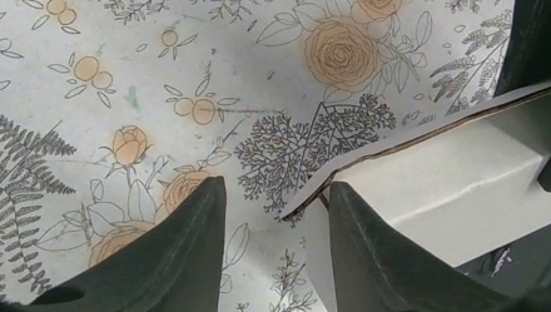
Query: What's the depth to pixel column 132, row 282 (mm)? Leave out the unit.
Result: 82
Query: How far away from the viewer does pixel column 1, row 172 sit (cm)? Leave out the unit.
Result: 25.3
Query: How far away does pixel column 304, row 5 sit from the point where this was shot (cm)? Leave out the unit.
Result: 28.3
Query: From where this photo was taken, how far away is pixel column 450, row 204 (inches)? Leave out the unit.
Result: 6.5
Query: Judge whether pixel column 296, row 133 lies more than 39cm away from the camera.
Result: no
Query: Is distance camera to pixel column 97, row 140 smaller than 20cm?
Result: no
